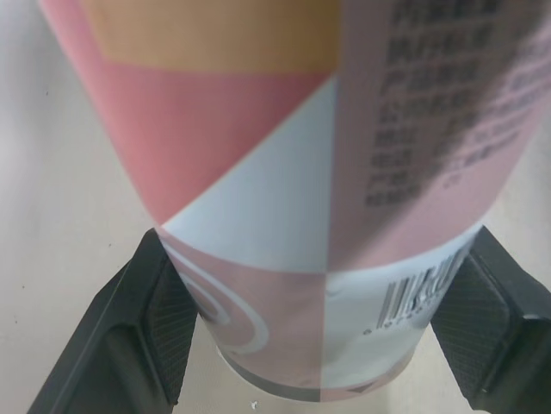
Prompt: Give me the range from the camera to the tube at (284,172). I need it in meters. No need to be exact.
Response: 0.04 m.

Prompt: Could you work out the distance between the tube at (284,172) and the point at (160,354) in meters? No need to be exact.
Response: 0.04 m.

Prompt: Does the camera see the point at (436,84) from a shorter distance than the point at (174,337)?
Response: Yes.

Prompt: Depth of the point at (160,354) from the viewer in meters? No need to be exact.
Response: 0.06 m.

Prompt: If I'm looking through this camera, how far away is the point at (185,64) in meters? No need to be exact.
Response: 0.04 m.

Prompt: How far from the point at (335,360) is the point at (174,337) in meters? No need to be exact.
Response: 0.03 m.

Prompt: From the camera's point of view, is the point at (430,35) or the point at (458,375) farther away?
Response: The point at (458,375).

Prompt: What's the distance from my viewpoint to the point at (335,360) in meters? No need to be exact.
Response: 0.06 m.

